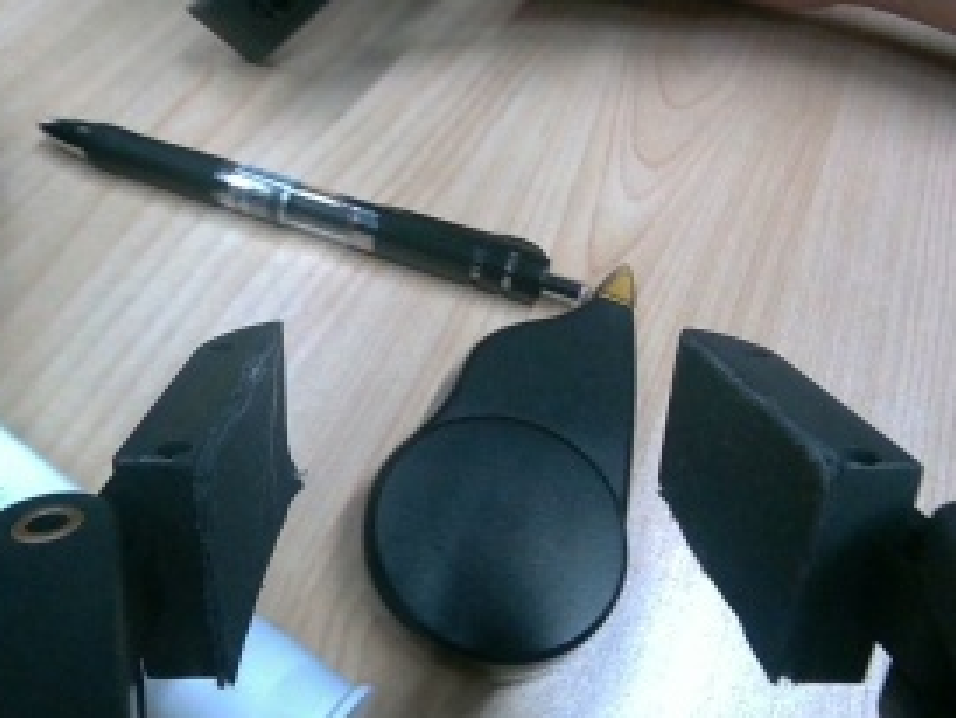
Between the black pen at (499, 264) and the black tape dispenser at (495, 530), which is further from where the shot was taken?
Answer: Between the black tape dispenser at (495, 530) and the black pen at (499, 264), the one lying at greater depth is the black pen.
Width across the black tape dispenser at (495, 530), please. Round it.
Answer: The span of the black tape dispenser at (495, 530) from edge to edge is 0.05 meters.
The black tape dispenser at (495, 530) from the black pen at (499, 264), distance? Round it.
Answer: From the black tape dispenser at (495, 530) to the black pen at (499, 264) it is 0.07 meters.
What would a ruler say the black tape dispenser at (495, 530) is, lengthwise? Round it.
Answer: A ruler laid along the black tape dispenser at (495, 530) would read about 0.07 meters.
